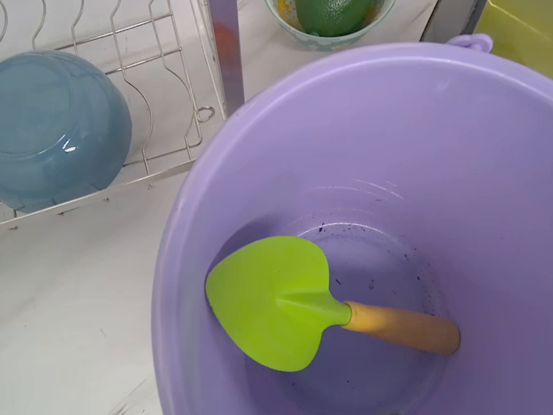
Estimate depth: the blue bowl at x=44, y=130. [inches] The distance between the lens and the blue bowl at x=44, y=130 is 9.5 inches.
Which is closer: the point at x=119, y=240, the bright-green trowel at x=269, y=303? Out of the point at x=119, y=240 and the bright-green trowel at x=269, y=303, closest to the camera is the bright-green trowel at x=269, y=303.
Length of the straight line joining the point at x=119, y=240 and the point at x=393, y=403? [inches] The vector from the point at x=119, y=240 to the point at x=393, y=403 has a length of 9.6 inches.
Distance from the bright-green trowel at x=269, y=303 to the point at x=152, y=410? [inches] The 3D distance between the point at x=152, y=410 and the bright-green trowel at x=269, y=303 comes to 6.0 inches.
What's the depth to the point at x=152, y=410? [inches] From where the picture was taken, the point at x=152, y=410 is about 11.2 inches away.
